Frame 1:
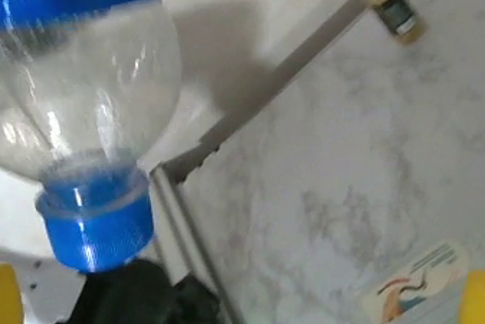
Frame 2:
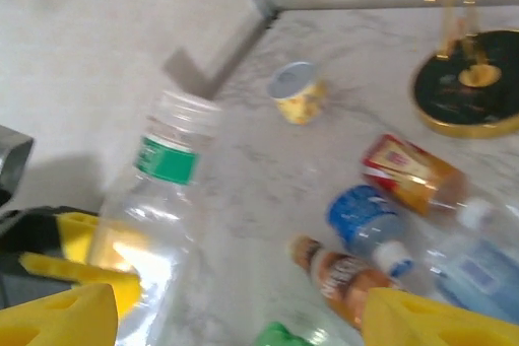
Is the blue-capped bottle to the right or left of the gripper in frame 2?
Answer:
right
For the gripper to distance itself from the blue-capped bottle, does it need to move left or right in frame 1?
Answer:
right
